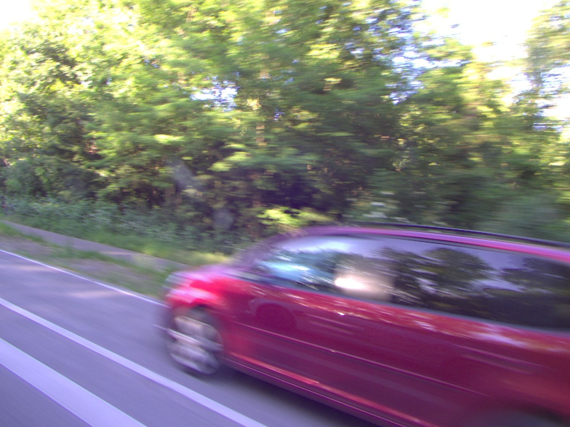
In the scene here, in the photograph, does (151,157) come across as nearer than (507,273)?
No

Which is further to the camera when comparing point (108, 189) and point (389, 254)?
point (108, 189)

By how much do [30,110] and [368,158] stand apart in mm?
17761

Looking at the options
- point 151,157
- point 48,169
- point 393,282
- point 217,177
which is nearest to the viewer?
point 393,282

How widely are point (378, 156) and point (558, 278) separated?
31.7 ft

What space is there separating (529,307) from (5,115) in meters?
25.7

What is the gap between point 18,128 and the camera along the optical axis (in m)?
19.6

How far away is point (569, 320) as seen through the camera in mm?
2939

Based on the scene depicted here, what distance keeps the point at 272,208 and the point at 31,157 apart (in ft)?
47.9

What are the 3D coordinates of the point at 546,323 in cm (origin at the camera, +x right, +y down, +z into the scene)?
(220, 90, 309)

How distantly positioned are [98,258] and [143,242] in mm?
2953

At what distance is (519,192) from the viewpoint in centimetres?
1179

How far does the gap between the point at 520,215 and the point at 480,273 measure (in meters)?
8.65

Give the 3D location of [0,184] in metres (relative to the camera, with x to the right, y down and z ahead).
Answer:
(-19.82, -1.93, 23.45)

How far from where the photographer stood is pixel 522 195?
11.8 m

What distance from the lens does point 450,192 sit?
14154 millimetres

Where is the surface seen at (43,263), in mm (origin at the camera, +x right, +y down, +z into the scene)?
(-5469, 1097, 7645)

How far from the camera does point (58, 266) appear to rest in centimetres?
770

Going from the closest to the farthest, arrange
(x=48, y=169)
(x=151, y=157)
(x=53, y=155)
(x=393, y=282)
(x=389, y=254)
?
(x=389, y=254)
(x=393, y=282)
(x=151, y=157)
(x=53, y=155)
(x=48, y=169)

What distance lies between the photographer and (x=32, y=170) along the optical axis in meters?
18.1

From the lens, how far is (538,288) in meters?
2.32

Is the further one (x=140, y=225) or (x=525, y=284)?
(x=140, y=225)

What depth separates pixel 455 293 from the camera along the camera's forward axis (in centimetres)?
240
